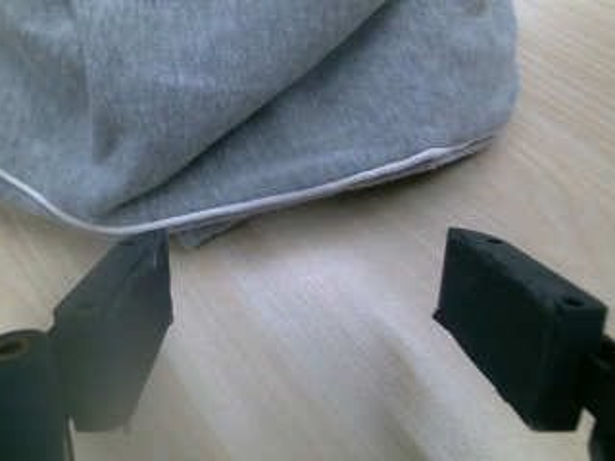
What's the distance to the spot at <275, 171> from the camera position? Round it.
around 14cm
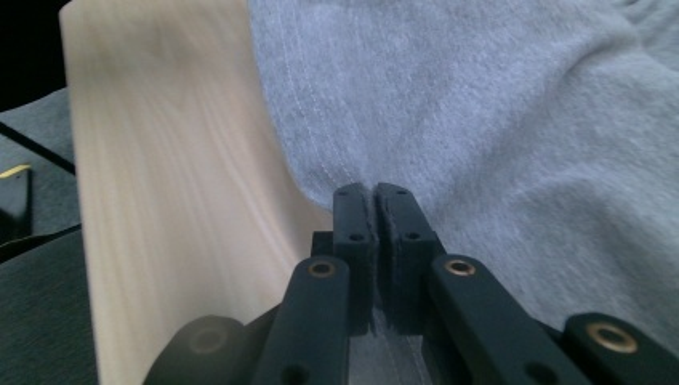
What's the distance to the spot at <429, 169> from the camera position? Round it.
around 12cm
